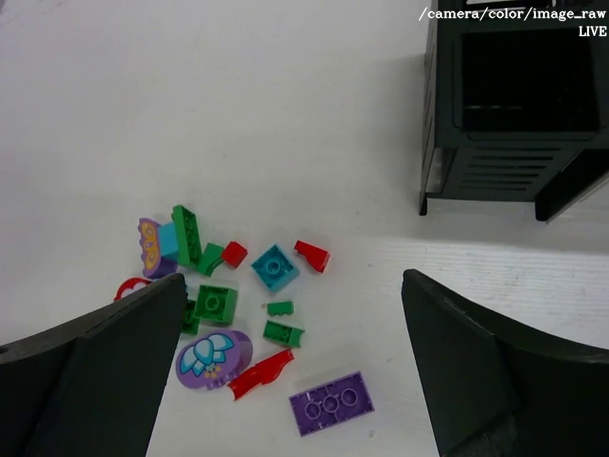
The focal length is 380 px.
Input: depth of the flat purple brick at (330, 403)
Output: approx. 30.4cm
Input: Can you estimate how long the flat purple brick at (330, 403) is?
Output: approx. 6.2cm
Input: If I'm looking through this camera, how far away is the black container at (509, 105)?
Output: approx. 31.9cm
